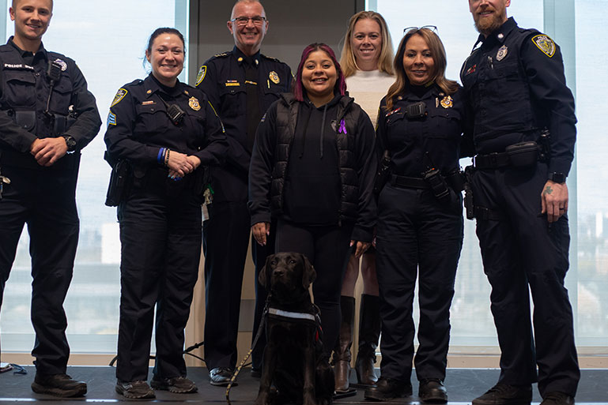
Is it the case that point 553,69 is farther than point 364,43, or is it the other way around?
point 364,43

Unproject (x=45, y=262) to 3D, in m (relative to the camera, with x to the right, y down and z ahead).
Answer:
(-1.22, 0.28, 3.01)

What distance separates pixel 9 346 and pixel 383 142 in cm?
277

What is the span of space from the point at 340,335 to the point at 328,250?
542 millimetres

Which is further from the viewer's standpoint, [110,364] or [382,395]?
[110,364]

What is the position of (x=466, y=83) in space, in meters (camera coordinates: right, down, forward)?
(0.76, -0.56, 3.03)

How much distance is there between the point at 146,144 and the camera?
10.0 feet

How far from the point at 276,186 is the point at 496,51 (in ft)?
3.86

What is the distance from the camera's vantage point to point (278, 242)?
2.95 metres

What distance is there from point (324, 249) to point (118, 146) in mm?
1060

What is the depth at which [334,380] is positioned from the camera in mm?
2814

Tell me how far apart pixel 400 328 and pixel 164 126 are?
1454 millimetres

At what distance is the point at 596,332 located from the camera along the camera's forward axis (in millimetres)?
4282

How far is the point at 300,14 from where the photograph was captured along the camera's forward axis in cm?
408

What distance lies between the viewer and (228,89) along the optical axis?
11.3 ft

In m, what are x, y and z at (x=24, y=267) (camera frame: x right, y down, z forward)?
(-1.81, 0.42, 4.13)

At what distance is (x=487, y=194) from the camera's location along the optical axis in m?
2.91

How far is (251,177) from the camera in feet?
9.94

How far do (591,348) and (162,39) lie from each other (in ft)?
10.9

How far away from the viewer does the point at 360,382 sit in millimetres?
3264
